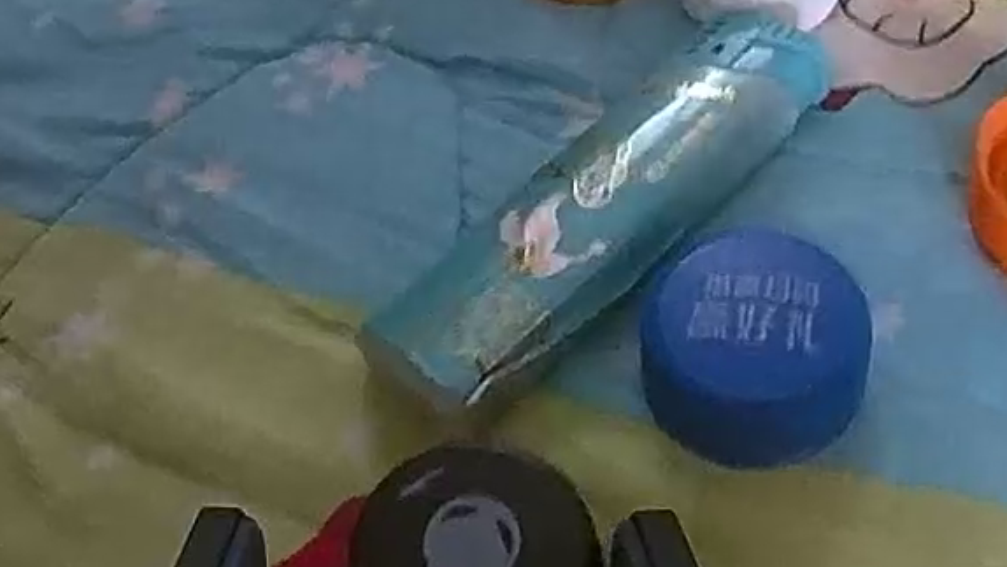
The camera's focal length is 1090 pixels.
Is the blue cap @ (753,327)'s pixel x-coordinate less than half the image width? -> no
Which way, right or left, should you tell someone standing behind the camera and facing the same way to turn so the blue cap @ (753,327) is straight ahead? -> right
